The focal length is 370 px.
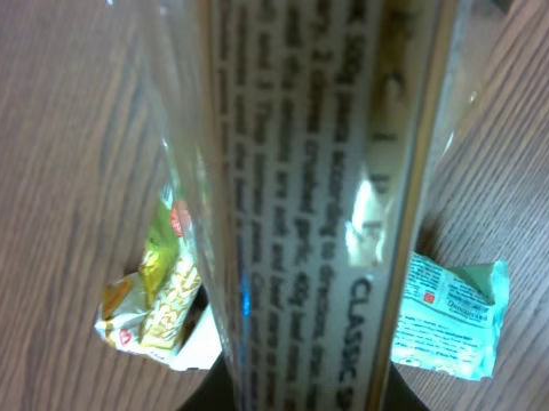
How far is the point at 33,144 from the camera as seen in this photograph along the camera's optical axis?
0.760 ft

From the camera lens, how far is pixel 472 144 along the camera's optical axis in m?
0.209

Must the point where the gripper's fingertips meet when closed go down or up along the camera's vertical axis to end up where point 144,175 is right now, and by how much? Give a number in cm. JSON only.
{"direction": "up", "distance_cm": 5.3}

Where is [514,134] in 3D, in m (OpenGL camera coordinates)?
(0.140, 0.042, -0.205)

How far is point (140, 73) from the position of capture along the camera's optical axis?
216mm

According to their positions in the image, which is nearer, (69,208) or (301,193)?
(301,193)

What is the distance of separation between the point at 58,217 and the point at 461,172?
0.820ft

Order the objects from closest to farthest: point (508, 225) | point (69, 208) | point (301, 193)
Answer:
point (301, 193)
point (508, 225)
point (69, 208)

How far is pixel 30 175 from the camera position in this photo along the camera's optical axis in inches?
9.32

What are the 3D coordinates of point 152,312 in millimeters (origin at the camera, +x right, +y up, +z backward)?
(-62, -55, -195)

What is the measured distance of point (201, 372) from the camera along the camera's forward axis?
0.263 metres

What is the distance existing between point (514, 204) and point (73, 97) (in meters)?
0.270

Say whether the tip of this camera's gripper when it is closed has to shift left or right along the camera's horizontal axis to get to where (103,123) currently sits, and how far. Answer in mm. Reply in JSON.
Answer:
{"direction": "left", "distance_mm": 107}

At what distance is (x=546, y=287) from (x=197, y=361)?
222mm

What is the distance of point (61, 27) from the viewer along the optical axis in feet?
0.699

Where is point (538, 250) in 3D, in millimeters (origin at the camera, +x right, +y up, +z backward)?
(167, -29, -221)

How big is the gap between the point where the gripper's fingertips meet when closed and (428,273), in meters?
0.126

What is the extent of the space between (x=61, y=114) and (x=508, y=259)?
11.31 inches

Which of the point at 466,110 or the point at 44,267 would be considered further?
the point at 44,267

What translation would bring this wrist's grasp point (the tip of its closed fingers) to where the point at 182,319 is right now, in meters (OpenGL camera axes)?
(-0.055, -0.025, -0.103)

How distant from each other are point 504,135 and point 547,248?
79 millimetres

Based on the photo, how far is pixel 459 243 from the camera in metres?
0.225

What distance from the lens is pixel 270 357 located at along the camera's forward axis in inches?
2.41

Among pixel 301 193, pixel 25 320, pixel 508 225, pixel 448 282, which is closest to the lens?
pixel 301 193

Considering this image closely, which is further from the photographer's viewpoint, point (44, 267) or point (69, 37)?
point (44, 267)

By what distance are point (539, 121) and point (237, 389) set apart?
0.227 meters

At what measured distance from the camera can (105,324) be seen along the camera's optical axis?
7.88 inches
